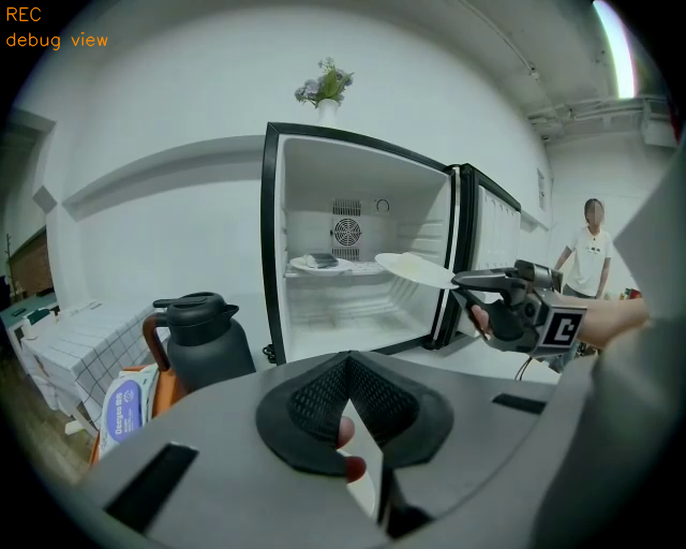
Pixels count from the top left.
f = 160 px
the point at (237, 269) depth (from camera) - 74.0 centimetres
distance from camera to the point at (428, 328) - 41.2 centimetres
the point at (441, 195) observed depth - 34.5 centimetres
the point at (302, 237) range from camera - 45.0 centimetres
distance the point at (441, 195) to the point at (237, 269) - 89.8 centimetres
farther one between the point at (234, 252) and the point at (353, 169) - The point at (234, 252)
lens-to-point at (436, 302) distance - 39.2 centimetres
